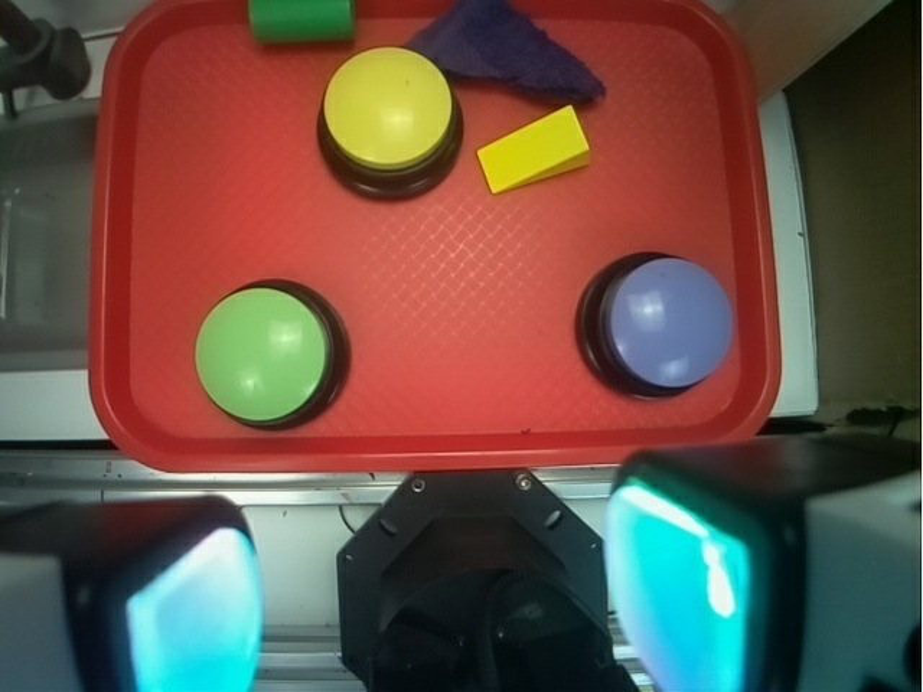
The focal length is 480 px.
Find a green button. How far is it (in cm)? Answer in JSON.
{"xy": [264, 356], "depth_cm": 24.3}
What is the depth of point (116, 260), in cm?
27.1
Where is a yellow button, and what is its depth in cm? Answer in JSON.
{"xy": [388, 107], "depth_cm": 25.1}
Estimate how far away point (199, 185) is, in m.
0.283
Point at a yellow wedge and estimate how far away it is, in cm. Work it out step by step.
Location: (537, 149)
Edges: (482, 171), (583, 133)
Size in the image = √((583 − 482)² + (171 − 133)²) = 108 px
Real size ≈ 6.2 cm
Distance = focal length × real size / size in the image = 480 × 6.2 / 108 = 27.6 cm
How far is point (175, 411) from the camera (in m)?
0.275
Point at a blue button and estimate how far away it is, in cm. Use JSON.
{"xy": [667, 320], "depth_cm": 25.0}
